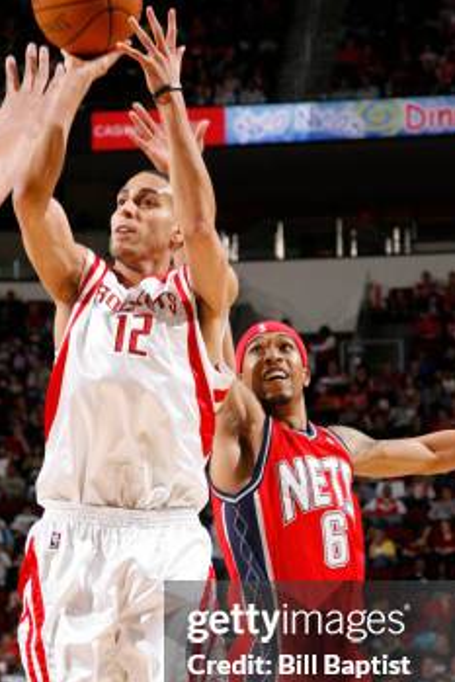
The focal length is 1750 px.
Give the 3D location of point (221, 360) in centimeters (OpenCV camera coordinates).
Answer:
(-2, 7, 640)

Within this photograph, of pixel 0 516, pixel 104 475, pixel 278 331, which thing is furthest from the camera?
pixel 0 516

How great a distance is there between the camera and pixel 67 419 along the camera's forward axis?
6.04m

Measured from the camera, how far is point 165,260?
6520 millimetres

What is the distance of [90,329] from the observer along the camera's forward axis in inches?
243

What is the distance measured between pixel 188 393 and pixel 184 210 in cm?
64

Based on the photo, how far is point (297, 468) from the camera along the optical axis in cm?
688

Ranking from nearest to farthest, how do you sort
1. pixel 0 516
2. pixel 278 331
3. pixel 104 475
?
pixel 104 475
pixel 278 331
pixel 0 516

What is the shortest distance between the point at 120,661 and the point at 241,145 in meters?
24.2

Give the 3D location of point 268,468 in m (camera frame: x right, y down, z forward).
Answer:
(0.16, 0.50, 6.83)

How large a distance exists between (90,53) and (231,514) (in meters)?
1.83

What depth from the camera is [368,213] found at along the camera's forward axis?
34152 millimetres

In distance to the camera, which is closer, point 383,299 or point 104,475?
point 104,475

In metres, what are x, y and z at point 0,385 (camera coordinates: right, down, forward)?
(-3.54, 0.70, 27.46)

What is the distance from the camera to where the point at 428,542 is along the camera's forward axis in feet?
74.0

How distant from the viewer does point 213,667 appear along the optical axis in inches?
227

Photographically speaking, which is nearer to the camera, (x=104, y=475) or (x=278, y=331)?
(x=104, y=475)

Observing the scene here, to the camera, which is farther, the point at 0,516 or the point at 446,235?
the point at 446,235

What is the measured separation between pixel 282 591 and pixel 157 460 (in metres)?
1.04

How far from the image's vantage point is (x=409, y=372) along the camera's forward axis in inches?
1083

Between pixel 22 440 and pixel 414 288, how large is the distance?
23.3 ft

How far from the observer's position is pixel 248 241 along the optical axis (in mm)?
29309

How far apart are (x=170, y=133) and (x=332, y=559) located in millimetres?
1848
